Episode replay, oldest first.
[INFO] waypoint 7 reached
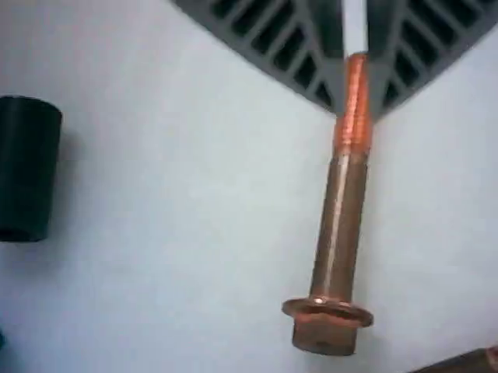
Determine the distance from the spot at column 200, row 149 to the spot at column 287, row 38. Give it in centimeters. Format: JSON {"estimate_cm": 13.2}
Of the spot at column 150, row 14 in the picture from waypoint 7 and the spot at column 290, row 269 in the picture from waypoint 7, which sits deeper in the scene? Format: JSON {"estimate": "spot at column 290, row 269 in the picture from waypoint 7"}
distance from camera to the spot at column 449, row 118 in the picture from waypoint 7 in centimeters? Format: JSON {"estimate_cm": 20.2}
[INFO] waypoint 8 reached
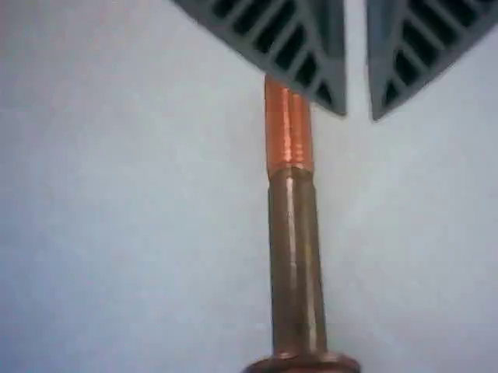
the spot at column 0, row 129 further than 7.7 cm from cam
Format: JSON {"estimate": true}
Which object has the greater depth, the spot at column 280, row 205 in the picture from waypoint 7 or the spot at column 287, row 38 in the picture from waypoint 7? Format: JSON {"estimate": "spot at column 280, row 205 in the picture from waypoint 7"}
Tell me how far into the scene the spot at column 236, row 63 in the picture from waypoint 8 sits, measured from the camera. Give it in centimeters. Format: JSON {"estimate_cm": 16.0}
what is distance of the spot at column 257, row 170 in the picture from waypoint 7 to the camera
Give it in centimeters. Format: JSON {"estimate_cm": 20.3}
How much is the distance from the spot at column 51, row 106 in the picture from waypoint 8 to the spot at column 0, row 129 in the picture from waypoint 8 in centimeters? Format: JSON {"estimate_cm": 2.8}
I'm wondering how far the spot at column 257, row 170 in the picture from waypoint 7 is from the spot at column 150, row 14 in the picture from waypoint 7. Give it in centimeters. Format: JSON {"estimate_cm": 9.9}
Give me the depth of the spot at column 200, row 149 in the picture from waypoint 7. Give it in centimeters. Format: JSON {"estimate_cm": 19.8}
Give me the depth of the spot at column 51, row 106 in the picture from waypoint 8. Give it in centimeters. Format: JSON {"estimate_cm": 16.5}
